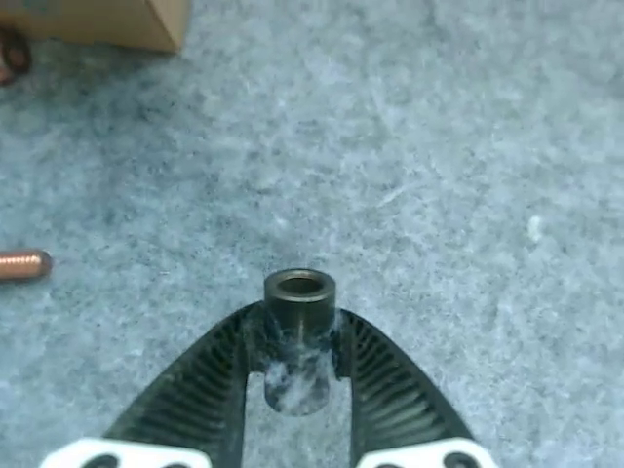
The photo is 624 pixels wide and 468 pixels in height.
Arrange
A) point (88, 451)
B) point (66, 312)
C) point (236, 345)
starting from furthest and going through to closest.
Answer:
1. point (66, 312)
2. point (236, 345)
3. point (88, 451)

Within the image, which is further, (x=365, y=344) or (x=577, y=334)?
(x=577, y=334)

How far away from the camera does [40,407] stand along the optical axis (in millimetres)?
151

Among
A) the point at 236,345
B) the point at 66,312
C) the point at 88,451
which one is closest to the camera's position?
the point at 88,451

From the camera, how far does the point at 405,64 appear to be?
0.163 meters

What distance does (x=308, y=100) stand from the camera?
0.161 m

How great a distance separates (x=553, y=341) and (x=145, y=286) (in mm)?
145

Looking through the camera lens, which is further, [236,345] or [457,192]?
[457,192]

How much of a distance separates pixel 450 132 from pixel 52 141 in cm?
14.4

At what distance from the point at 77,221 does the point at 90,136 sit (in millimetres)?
31

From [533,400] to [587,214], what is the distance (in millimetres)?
68

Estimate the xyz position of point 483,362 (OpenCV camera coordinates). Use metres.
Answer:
(0.056, 0.045, 0.155)

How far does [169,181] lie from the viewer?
15.8 cm

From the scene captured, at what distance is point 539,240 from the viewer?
15.8cm

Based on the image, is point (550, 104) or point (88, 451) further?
point (550, 104)

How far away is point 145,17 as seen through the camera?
0.457ft

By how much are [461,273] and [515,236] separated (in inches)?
0.93

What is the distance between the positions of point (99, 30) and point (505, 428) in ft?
0.642

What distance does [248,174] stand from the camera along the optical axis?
0.159 metres

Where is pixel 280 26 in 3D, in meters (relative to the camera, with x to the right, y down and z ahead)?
(-0.016, -0.077, 0.163)

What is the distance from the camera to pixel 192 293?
0.155 metres

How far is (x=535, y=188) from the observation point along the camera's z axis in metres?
0.160

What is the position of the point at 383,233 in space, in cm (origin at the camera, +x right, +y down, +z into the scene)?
(2.2, 0.0, 15.8)
